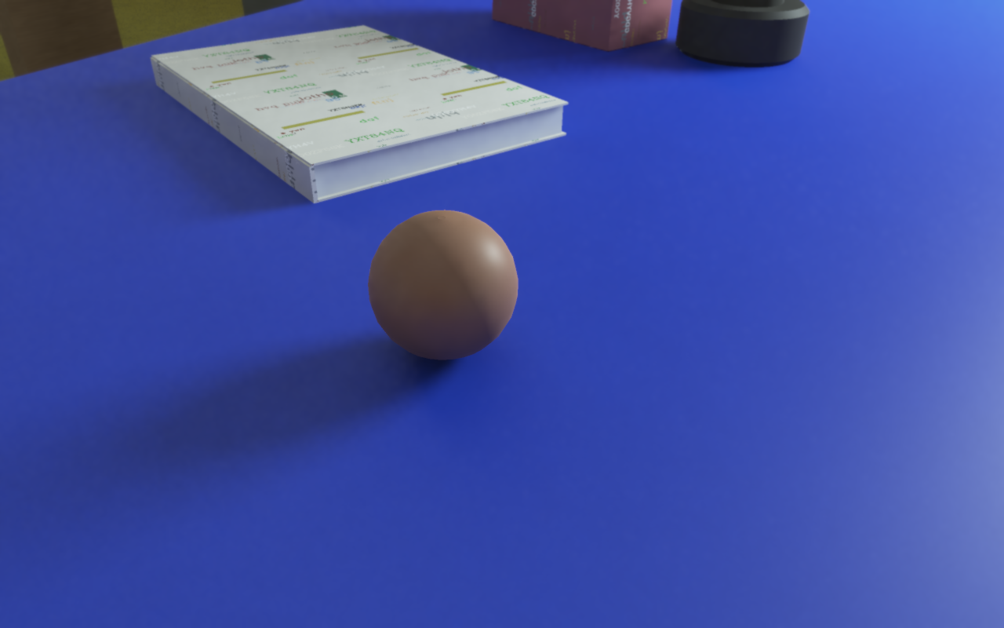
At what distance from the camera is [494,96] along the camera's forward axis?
15.06 inches

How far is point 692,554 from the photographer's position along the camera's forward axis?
164mm

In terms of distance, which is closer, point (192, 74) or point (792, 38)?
point (192, 74)

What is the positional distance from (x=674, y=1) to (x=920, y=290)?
510 mm

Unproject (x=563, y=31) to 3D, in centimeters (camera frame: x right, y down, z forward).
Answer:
(4.5, -20.8, 55.3)

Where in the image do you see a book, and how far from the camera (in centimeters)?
[354,107], 36.4 centimeters

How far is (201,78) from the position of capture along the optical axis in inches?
15.73

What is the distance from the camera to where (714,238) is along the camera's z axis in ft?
0.955

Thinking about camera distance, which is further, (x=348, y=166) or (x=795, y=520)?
(x=348, y=166)

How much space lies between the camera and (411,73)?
0.415 metres

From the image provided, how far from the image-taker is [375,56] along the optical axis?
443mm

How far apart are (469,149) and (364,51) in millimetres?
145

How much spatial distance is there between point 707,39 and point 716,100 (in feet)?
0.277

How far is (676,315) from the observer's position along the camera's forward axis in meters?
0.245

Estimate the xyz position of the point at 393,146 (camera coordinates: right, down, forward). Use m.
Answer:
(-0.047, -0.072, 0.323)

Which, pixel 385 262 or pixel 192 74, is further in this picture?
pixel 192 74

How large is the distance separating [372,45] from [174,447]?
33.9 cm

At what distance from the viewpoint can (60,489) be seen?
0.177 metres
